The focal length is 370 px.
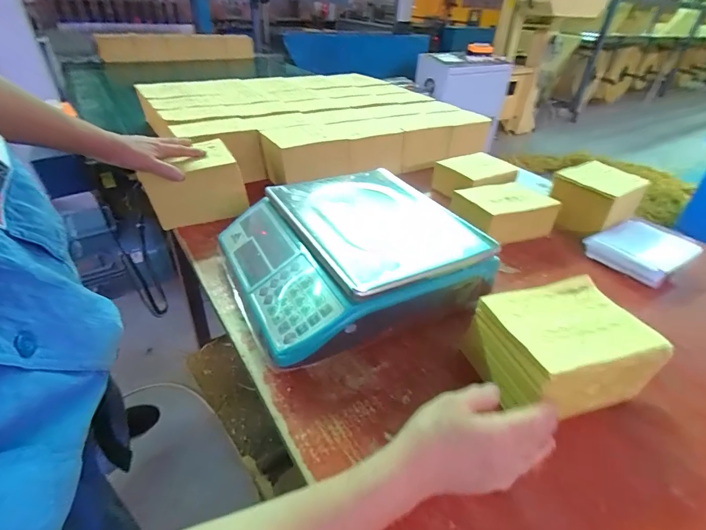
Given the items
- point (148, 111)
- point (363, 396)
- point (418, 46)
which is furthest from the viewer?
point (418, 46)

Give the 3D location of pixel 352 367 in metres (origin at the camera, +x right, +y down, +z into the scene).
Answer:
(-0.001, 0.122, 0.435)

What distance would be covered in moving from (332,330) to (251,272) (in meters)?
0.164

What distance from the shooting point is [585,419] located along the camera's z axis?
395 millimetres

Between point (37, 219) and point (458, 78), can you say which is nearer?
point (37, 219)

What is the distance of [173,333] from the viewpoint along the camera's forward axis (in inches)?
56.94

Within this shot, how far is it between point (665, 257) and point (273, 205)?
67.0cm

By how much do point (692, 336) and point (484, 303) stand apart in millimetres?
364

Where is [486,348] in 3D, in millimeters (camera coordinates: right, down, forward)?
(153, 95, 420)

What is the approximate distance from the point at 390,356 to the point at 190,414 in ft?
3.522

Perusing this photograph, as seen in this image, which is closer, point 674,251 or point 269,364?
point 269,364

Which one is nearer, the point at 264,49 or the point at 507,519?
the point at 507,519

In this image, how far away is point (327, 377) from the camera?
1.397 feet

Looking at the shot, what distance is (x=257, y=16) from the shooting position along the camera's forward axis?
2208mm

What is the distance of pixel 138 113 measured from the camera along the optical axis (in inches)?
66.05

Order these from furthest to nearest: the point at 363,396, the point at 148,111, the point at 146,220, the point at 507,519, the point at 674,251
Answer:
the point at 146,220 → the point at 148,111 → the point at 674,251 → the point at 363,396 → the point at 507,519

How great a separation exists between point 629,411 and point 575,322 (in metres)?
0.117

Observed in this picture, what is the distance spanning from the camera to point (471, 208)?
0.687 metres

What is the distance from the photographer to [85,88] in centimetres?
150.0

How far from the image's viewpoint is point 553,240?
0.725 meters

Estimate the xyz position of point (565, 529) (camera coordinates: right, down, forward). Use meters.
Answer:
(0.180, 0.224, 0.312)

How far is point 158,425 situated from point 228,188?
3.027 ft

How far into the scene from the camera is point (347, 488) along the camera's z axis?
28.4 centimetres
